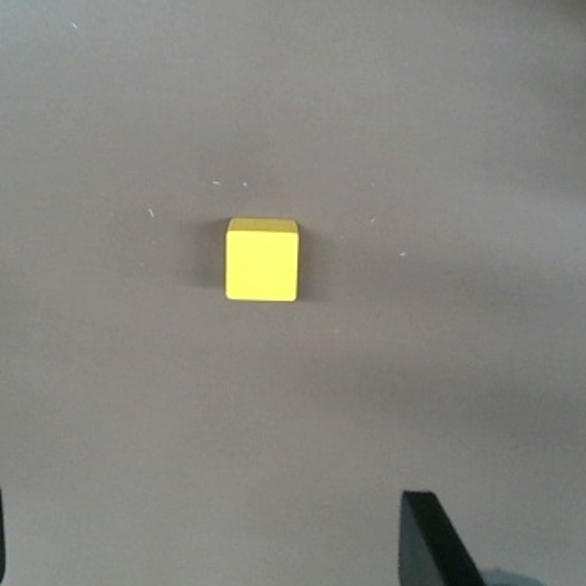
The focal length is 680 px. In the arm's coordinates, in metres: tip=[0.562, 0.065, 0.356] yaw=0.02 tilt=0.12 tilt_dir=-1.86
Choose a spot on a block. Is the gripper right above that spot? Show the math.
Block: pixel (263, 261)
Where the gripper would land: (248, 247)
Offset right in the image ≈ 0.010 m
Offset up in the image ≈ -0.010 m
Image right, in the arm's axes = (cos(yaw), sin(yaw)) = (cos(0.02), sin(0.02)) = (1.000, 0.020)
Image up, in the arm's axes = (-sin(yaw), cos(yaw)) = (-0.020, 1.000)
Move = offset right × image right + offset up × image up = 0.010 × (1.000, 0.020) + (-0.010) × (-0.020, 1.000) = (0.010, -0.010) m
Goal = tip + move = (0.562, 0.065) + (0.010, -0.010) = (0.572, 0.055) m
Distance to move = √(0.010² + (-0.010)²) = 0.014 m
Lined up (within 0.02 m)? 0.014 < 0.02, so yes
